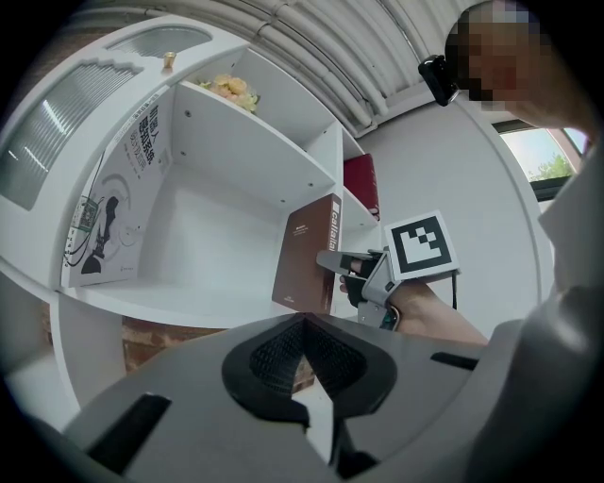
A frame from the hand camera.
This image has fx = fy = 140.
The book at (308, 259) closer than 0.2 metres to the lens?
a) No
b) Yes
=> a
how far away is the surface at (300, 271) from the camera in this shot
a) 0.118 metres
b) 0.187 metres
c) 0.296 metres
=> c
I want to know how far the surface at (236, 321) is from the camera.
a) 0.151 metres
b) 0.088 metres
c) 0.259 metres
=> a
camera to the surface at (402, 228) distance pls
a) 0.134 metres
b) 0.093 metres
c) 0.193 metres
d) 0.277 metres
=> a
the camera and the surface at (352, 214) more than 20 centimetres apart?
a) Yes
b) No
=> a
